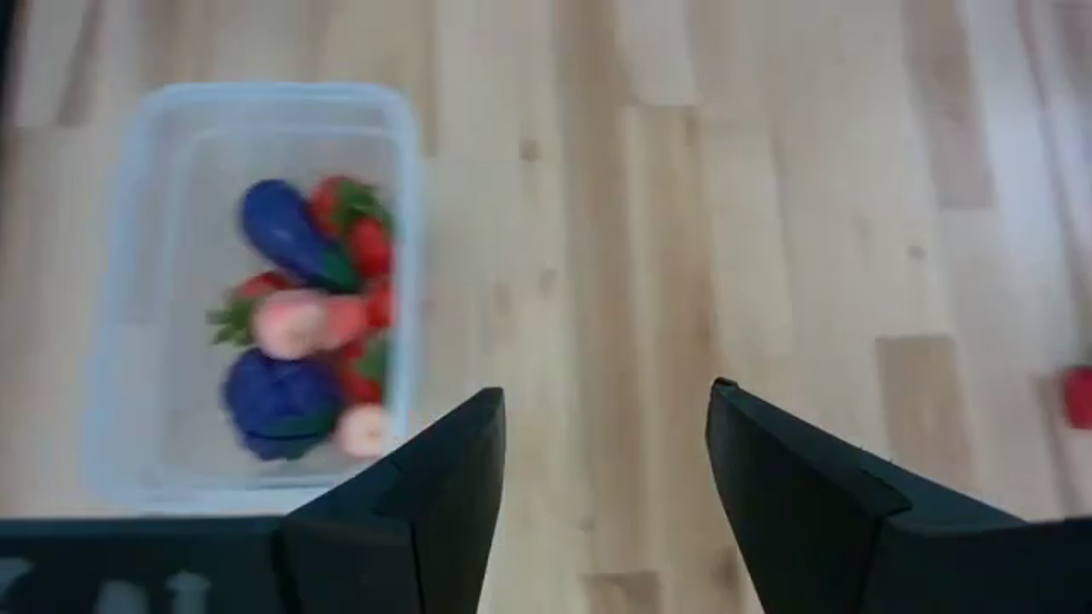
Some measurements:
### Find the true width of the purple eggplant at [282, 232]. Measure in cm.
Probably around 2.7cm.

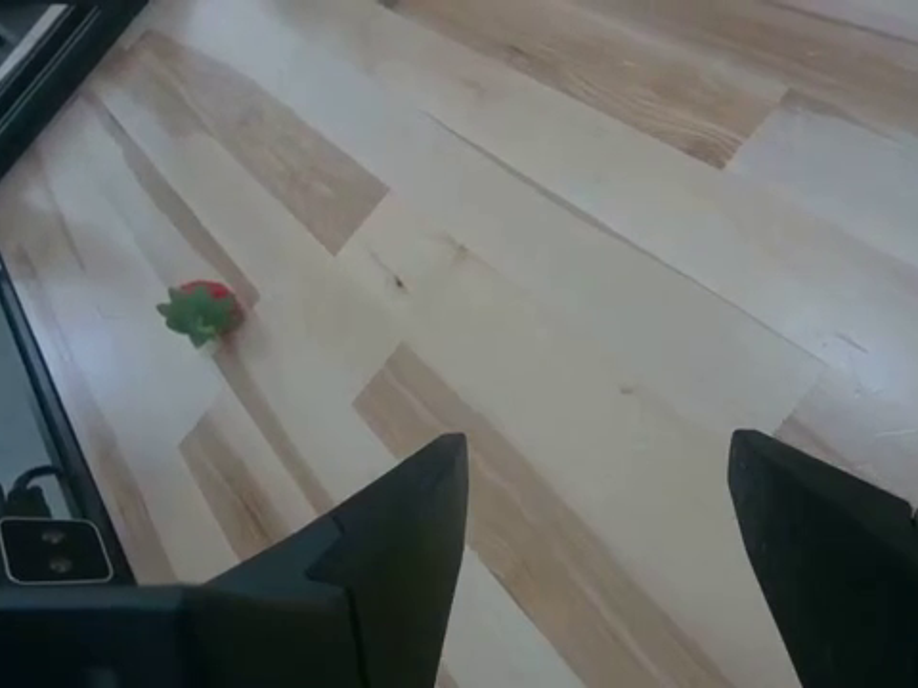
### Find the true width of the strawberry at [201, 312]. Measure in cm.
Probably around 3.7cm.

